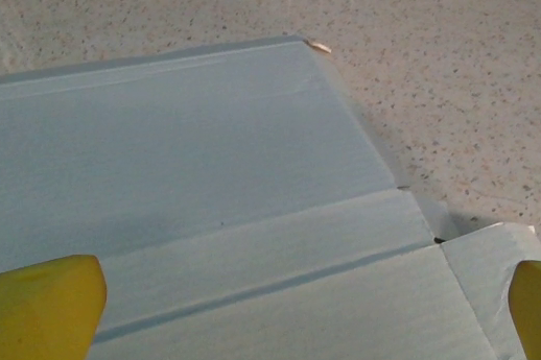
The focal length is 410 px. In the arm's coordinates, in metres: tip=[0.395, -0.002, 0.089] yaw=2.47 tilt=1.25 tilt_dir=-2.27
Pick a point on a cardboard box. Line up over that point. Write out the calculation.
Cardboard box: at (229, 186)
Where the gripper would land: (292, 354)
Offset right in the image ≈ -0.029 m
Offset up in the image ≈ 0.067 m
Image right, in the arm's axes = (cos(yaw), sin(yaw)) = (cos(2.47), sin(2.47)) = (-0.783, 0.622)
Image up, in the arm's axes = (-sin(yaw), cos(yaw)) = (-0.622, -0.783)
Move = offset right × image right + offset up × image up = -0.029 × (-0.783, 0.622) + 0.067 × (-0.622, -0.783) = (-0.019, -0.070) m
New position = tip + move = (0.395, -0.002) + (-0.019, -0.070) = (0.376, -0.072) m
Length of the move = √((-0.019)² + (-0.070)²) = 0.073 m
Already lined up (within 0.02 m)? 0.073 ≥ 0.02, so no
